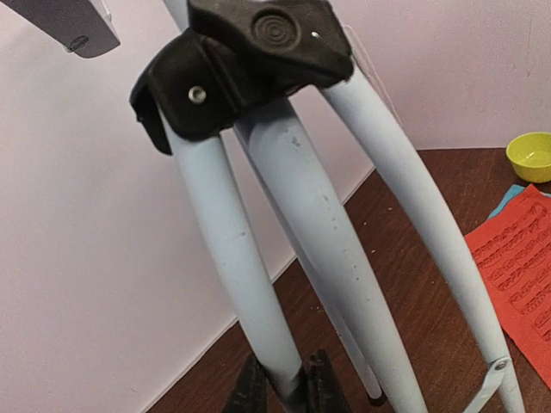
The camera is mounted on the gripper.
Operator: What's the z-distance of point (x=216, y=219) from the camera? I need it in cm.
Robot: 6.6 cm
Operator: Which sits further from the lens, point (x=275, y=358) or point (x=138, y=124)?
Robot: point (x=138, y=124)
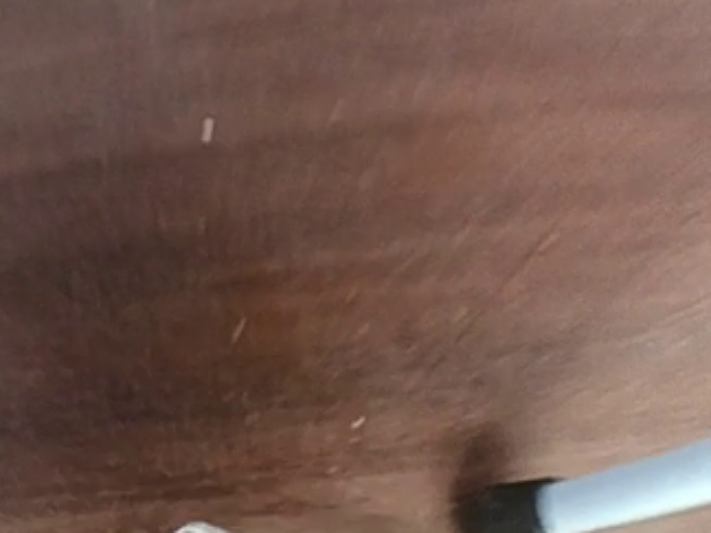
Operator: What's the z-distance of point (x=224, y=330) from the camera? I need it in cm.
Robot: 19.3 cm
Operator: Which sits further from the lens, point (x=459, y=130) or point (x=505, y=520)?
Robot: point (x=459, y=130)
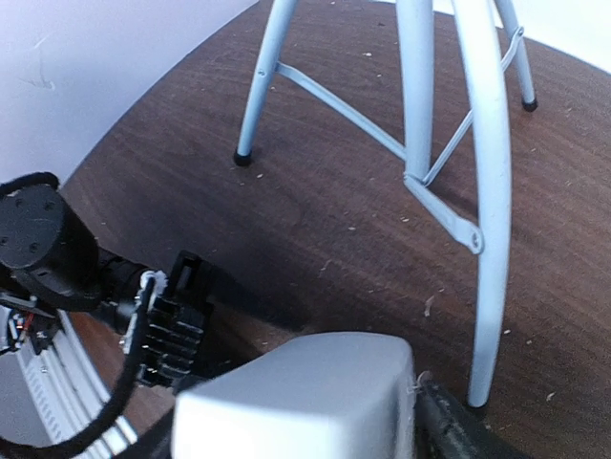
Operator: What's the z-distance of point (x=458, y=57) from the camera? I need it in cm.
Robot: 36.5 cm
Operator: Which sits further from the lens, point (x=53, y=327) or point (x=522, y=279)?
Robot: point (x=53, y=327)
